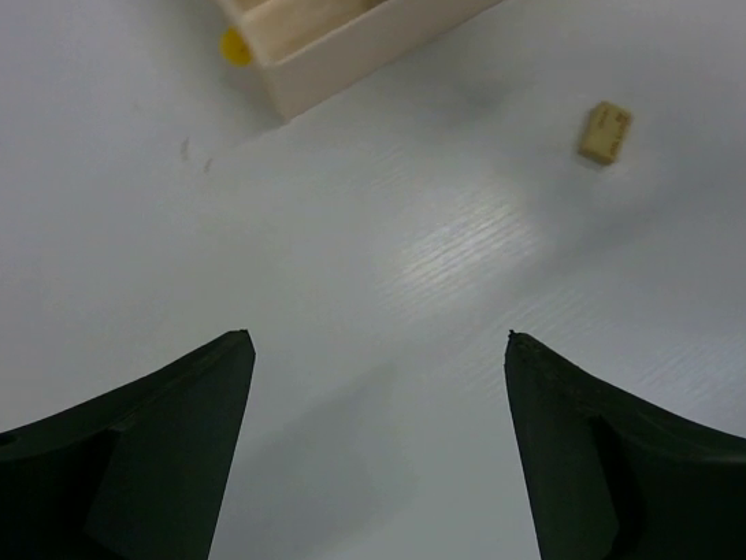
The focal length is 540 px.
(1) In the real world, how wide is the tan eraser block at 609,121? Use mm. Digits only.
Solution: 23
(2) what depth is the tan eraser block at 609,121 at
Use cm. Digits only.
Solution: 32.2
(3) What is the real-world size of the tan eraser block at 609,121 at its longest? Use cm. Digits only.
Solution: 3.5
